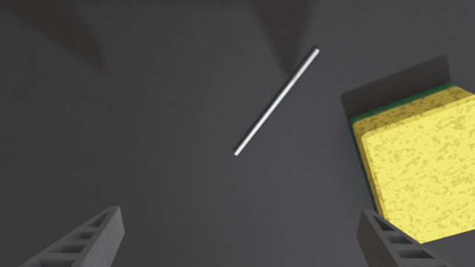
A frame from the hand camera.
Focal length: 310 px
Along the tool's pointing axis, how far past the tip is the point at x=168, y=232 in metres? 0.080
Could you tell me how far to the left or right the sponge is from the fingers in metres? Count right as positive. +0.105
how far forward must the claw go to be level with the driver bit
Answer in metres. 0.074
